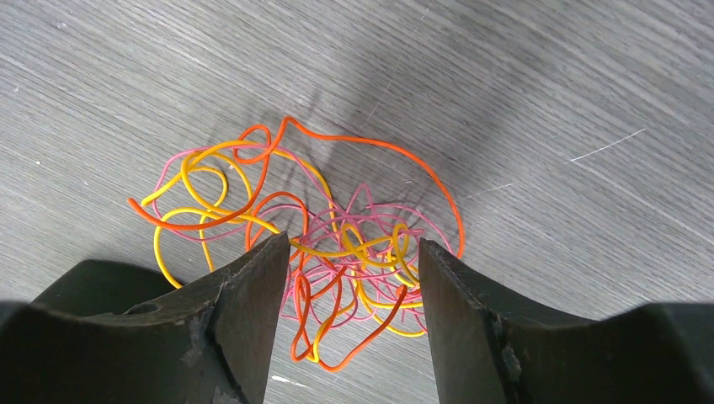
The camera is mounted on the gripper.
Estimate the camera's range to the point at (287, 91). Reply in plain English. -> From the viewpoint of this photo, the point at (287, 91) is 0.158 m away.
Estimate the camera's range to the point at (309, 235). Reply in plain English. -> From the viewpoint of this photo, the point at (309, 235) is 0.189 m away.
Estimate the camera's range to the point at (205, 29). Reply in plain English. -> From the viewpoint of this photo, the point at (205, 29) is 0.151 m away.
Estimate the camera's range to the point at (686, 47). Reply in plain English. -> From the viewpoint of this photo, the point at (686, 47) is 0.128 m away.
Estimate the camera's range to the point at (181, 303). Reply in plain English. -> From the viewpoint of this photo, the point at (181, 303) is 0.079 m away.
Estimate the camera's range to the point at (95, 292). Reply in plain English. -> From the viewpoint of this photo, the point at (95, 292) is 0.207 m away.
